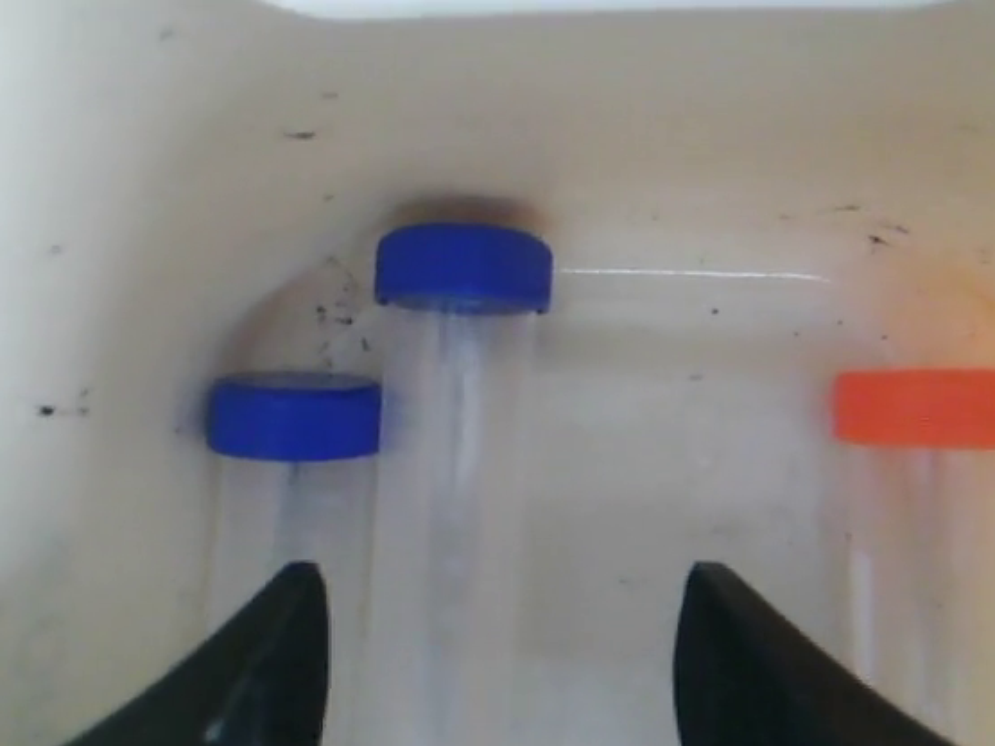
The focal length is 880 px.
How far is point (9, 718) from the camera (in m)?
0.13
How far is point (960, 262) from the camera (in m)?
0.17
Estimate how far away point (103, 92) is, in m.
0.11
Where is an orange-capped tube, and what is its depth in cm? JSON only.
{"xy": [942, 409], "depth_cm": 16.0}
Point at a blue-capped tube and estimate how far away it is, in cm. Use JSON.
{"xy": [463, 268], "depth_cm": 15.6}
